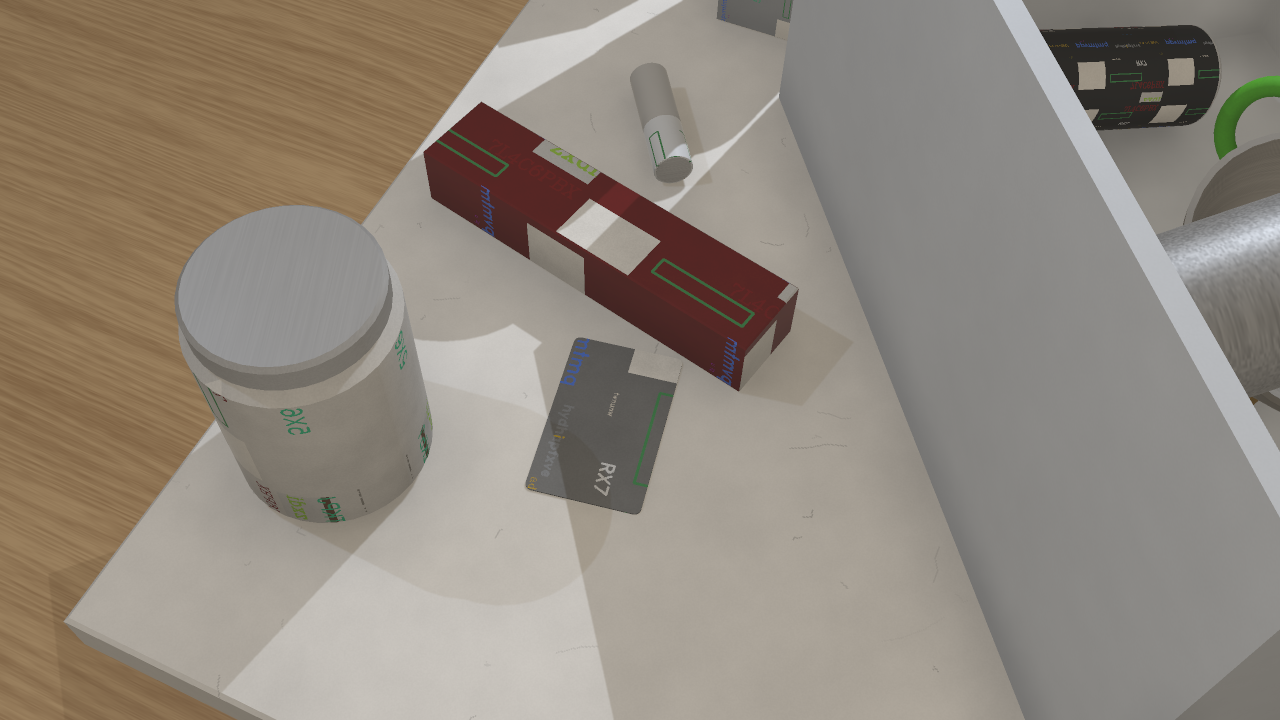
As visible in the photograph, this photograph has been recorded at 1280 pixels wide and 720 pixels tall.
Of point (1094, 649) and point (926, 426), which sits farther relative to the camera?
point (926, 426)

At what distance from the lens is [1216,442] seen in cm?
35.4

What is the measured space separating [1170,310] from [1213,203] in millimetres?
240

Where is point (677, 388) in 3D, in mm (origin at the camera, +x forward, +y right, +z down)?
(610, 18, 14)

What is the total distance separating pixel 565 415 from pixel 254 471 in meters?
0.143

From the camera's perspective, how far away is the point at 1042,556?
0.480 meters

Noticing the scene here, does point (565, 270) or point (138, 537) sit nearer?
point (138, 537)

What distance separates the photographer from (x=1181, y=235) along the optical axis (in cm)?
48.6

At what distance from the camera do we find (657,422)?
1.964 feet

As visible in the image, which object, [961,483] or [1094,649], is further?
[961,483]

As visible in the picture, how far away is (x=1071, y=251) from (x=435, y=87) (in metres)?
1.241

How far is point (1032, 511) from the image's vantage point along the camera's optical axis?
18.97 inches

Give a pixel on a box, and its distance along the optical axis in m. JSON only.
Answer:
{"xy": [612, 244], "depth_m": 0.611}

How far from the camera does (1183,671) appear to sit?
0.394m

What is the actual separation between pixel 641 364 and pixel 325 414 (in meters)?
0.175

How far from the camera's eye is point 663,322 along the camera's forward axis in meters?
0.608

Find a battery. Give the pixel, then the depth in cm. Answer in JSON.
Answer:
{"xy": [661, 123], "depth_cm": 67.6}

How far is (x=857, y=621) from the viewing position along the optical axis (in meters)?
0.547

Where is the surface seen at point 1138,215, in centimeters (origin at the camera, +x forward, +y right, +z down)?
(38.7, 15.1, -4.4)
